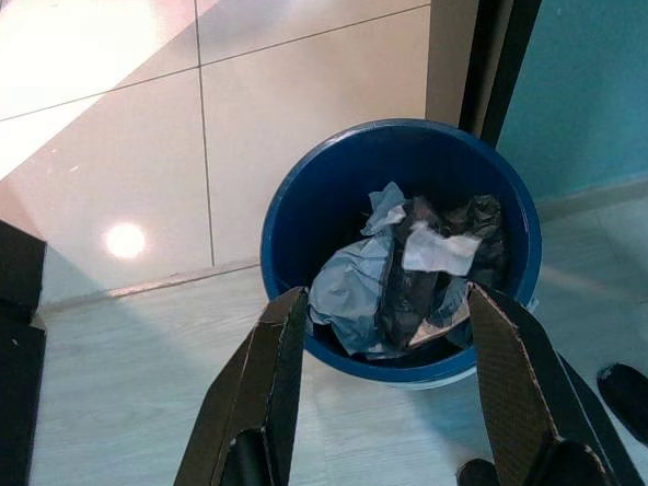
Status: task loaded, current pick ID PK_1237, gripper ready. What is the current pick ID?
PK_1237

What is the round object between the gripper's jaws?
A blue trash bin

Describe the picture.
A gripper's two dark jaws reach toward a round blue bin holding crumpled blue, black and white trash, on a light floor beside a teal wall.

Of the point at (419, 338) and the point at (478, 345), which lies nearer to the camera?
The nearer one is the point at (478, 345).

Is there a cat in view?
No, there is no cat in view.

